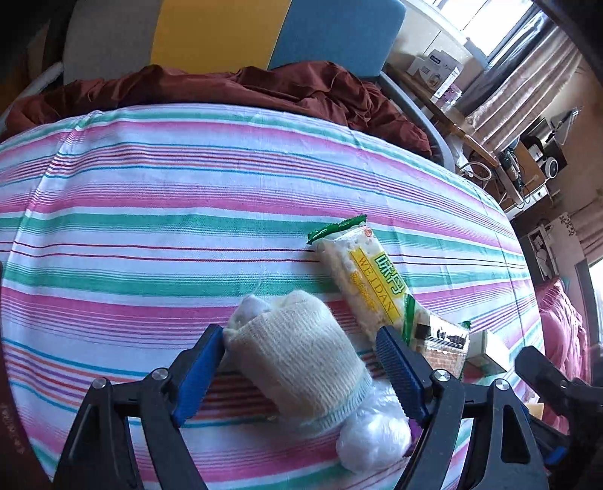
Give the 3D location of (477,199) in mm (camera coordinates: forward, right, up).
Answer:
(367, 374, 134)

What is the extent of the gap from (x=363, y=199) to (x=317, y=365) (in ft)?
0.555

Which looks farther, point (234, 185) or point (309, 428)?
point (234, 185)

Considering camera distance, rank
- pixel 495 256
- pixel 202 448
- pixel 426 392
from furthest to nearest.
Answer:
pixel 495 256, pixel 202 448, pixel 426 392

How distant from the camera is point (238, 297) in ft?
0.452

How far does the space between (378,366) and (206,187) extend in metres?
0.186

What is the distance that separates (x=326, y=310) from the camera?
113mm

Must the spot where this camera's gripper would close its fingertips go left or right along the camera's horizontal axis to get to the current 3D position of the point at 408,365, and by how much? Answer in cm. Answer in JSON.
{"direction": "right", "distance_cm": 4.4}

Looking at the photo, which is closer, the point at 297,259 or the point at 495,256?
the point at 297,259

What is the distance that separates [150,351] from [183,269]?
0.055 metres

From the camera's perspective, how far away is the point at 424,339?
0.435 ft

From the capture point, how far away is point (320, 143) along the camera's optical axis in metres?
0.229

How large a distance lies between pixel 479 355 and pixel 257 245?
23.3cm

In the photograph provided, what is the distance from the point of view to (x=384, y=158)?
0.266 metres

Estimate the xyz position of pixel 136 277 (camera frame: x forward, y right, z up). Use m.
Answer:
(0.117, -0.101, -0.008)

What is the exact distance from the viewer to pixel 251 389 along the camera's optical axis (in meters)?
0.117

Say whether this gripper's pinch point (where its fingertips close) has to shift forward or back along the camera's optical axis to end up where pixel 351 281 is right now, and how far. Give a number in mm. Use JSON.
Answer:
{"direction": "forward", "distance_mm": 23}

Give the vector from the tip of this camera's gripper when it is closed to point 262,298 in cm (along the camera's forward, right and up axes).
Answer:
(1.3, -2.3, 1.3)

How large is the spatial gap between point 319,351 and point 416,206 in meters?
0.227

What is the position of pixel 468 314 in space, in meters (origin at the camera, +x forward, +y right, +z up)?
(0.215, 0.198, -0.059)

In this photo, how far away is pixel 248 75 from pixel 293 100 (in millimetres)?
121

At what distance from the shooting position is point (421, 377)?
0.071 m

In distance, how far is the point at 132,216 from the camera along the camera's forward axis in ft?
0.424

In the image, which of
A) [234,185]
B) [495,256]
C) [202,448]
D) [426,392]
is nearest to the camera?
[426,392]

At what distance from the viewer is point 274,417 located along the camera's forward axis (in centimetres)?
11.4

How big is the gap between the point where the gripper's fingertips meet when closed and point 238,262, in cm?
5.5
